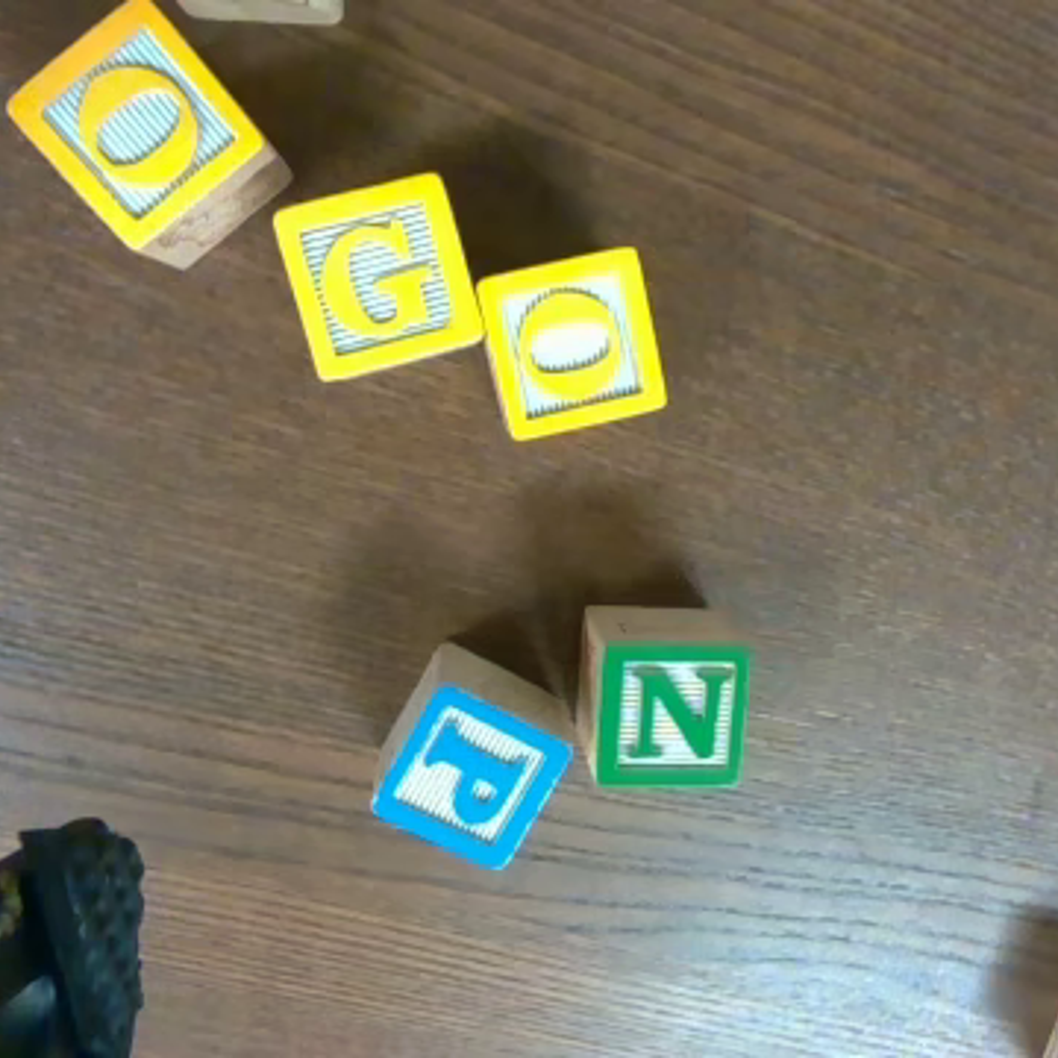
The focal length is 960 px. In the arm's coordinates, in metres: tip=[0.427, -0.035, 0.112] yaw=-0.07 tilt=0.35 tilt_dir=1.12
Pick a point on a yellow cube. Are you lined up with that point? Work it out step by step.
Yellow cube: pixel (571, 348)
Going straight down, the gripper lands at: (529, 612)
Gap right in the picture ~ 0.006 m
Gap up in the picture ~ 0.057 m
Picture right, in the arm's axes = (cos(yaw), sin(yaw)) = (cos(-0.07), sin(-0.07)) = (0.998, -0.070)
Picture up, in the arm's axes = (-sin(yaw), cos(yaw)) = (0.070, 0.998)
Move = gap right * picture right + gap up * picture up = 0.006 * (0.998, -0.070) + 0.057 * (0.070, 0.998) = (0.010, 0.056) m
New position = tip + move = (0.427, -0.035) + (0.010, 0.056) = (0.437, 0.021) m
Distance to move = sqrt(0.010**2 + 0.056**2) = 0.057 m
Lined up (within 0.02 m)? 0.057 >= 0.02, so no
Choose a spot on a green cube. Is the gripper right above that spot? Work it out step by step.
Green cube: pixel (662, 656)
Going straight down, the gripper lands at: (529, 612)
Gap right in the picture ~ 0.024 m
Gap up in the picture ~ -0.002 m
Picture right, in the arm's axes = (cos(yaw), sin(yaw)) = (cos(-0.07), sin(-0.07)) = (0.998, -0.070)
Picture up, in the arm's axes = (-sin(yaw), cos(yaw)) = (0.070, 0.998)
Move = gap right * picture right + gap up * picture up = 0.024 * (0.998, -0.070) + (-0.002) * (0.070, 0.998) = (0.024, -0.004) m
New position = tip + move = (0.427, -0.035) + (0.024, -0.004) = (0.451, -0.039) m
Distance to move = sqrt(0.024**2 + (-0.004)**2) = 0.024 m
Lined up (within 0.02 m)? 0.024 >= 0.02, so no
